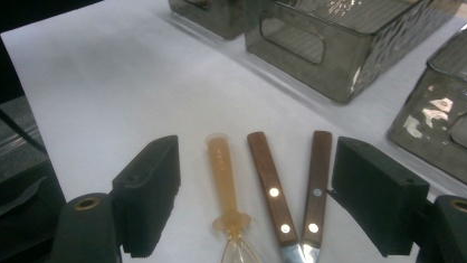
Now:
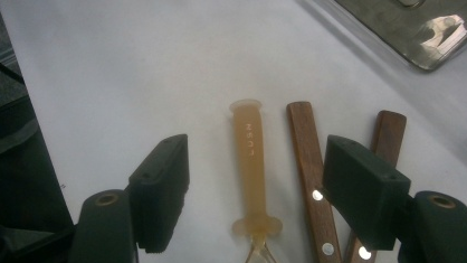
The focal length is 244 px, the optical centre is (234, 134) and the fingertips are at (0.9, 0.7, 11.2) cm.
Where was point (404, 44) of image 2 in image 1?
[326, 88]
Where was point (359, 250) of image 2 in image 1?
[309, 226]
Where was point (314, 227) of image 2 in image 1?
[274, 215]
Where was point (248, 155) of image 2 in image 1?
[220, 170]
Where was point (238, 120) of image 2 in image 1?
[211, 149]
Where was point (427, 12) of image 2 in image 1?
[330, 66]
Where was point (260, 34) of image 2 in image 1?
[225, 92]
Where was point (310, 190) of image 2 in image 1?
[268, 190]
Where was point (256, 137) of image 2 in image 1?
[225, 157]
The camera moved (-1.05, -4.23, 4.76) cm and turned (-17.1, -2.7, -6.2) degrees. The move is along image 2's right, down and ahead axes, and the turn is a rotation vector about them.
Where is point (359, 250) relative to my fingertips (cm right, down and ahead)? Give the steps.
Same point in image 1: (309, 226)
Lens distortion: small
Without the rotation = (309, 226) rotated by (17.1, 2.7, 6.2) degrees = (310, 158)
Shift in y = 158 - 250 = -92 px
Pixels from centre = 158 - 134 = 24 px
Depth = (focal length × move down - pixels from centre × move ahead) / shift = (244 × (-4.23) - 24 × 4.76) / (-92) = (-1032.12 - 114.24) / (-92) = -1146.36 / (-92) = 12.5 cm
Right of the camera = (x - centre x) × depth / focal length = (359 - 234) × 12.5 / 244 = 6.4 cm
Down from the camera = (y - centre y) × depth / focal length = (250 - 134) × 12.5 / 244 = 5.9 cm
Offset = (right, down, depth) - fingertips = (6.4, 5.9, 12.5) - (0.9, 0.7, 11.2) = (5.5, 5.2, 1.3) cm
Would closing now pinch that exact spot? no
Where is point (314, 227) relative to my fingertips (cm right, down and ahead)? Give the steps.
Same point in image 1: (274, 215)
Lens distortion: small
Without the rotation = (274, 215) rotated by (17.1, 2.7, 6.2) degrees = (279, 144)
Shift in y = 144 - 227 = -83 px
Pixels from centre = 144 - 134 = 10 px
Depth = (focal length × move down - pixels from centre × move ahead) / shift = (244 × (-4.23) - 10 × 4.76) / (-83) = (-1032.12 - 47.6) / (-83) = -1079.72 / (-83) = 13.0 cm
Right of the camera = (x - centre x) × depth / focal length = (314 - 234) × 13.0 / 244 = 4.3 cm
Down from the camera = (y - centre y) × depth / focal length = (227 - 134) × 13.0 / 244 = 5.0 cm
Offset = (right, down, depth) - fingertips = (4.3, 5.0, 13.0) - (0.9, 0.7, 11.2) = (3.4, 4.3, 1.8) cm
Would closing now pinch that exact spot? no
